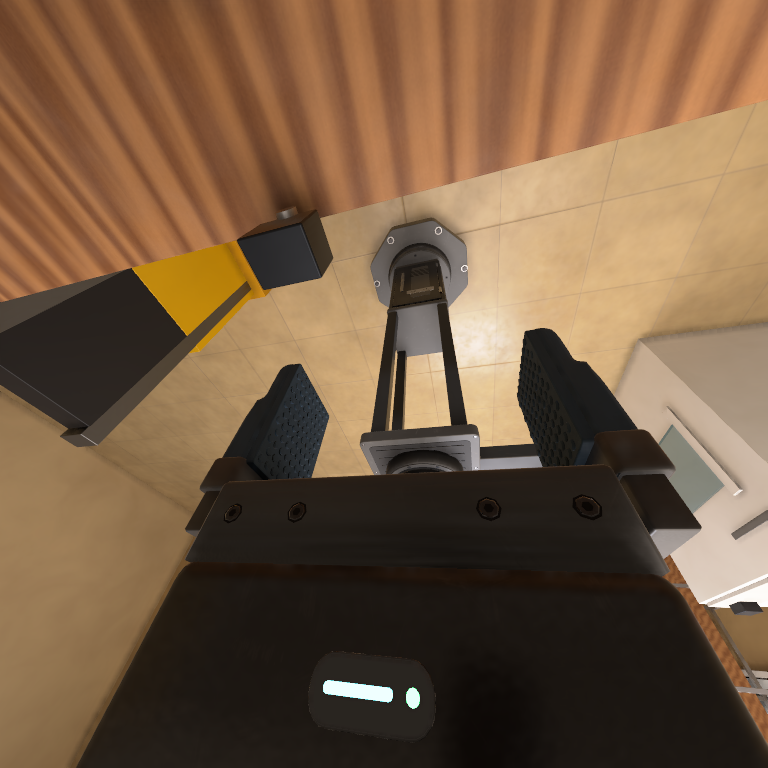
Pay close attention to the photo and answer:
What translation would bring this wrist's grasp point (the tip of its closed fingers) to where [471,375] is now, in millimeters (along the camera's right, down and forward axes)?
(460, -44, 1379)

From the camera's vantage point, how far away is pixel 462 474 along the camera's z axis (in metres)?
0.064

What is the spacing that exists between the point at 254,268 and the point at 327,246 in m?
0.070

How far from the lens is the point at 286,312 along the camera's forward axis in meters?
1.340

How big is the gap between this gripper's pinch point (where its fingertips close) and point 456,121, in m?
0.238

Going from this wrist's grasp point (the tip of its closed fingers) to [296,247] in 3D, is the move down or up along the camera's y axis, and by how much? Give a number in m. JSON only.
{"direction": "up", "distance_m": 0.111}

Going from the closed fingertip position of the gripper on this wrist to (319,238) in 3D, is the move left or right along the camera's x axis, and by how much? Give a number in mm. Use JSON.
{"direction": "left", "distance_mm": 70}

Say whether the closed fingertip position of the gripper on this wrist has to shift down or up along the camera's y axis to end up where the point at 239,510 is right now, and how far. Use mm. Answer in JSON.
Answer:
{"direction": "down", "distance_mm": 33}

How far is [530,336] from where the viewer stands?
10.4cm

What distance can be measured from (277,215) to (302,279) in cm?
6.4

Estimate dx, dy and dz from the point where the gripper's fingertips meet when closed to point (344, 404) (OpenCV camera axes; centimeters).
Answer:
(-26.0, 13.0, 162.3)

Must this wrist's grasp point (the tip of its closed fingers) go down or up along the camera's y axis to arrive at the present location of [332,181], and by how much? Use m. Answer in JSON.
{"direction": "up", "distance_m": 0.188}

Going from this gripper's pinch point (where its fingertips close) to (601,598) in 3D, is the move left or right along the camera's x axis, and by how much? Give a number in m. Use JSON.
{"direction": "right", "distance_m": 0.021}

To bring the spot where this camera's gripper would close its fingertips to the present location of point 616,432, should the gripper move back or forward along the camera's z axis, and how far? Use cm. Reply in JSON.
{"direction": "back", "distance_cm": 6.3}

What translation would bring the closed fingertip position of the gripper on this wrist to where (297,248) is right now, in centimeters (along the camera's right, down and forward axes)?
(-8.4, -11.0, 10.0)

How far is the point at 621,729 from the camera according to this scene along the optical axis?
34 mm

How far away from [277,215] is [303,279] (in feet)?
0.212

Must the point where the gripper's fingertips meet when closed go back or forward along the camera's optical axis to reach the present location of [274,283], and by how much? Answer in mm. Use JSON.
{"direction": "forward", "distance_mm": 123}

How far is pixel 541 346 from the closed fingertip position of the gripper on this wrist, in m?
0.055

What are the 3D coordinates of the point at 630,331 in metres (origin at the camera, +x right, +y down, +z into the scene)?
(1.110, -0.236, 1.261)
